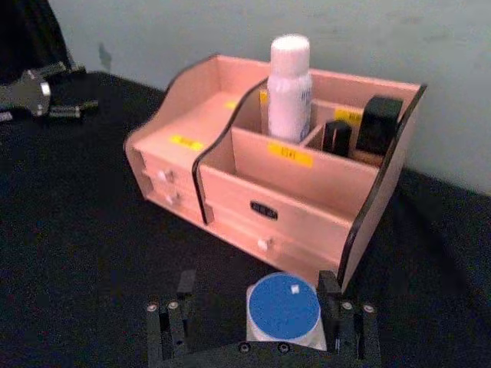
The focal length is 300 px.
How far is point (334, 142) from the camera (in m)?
0.286
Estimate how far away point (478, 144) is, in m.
0.356
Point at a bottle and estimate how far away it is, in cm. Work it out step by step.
Position in the image: (290, 80)
Edges: (268, 88), (311, 88)
Size in the image = 311 − 268 = 43 px
True size ≈ 4.1 cm
Depth = focal length × true size ÷ size in the image = 300 × 4.1 ÷ 43 = 28.6 cm
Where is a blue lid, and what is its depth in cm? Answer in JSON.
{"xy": [284, 303], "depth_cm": 21.5}
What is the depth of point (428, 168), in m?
0.409
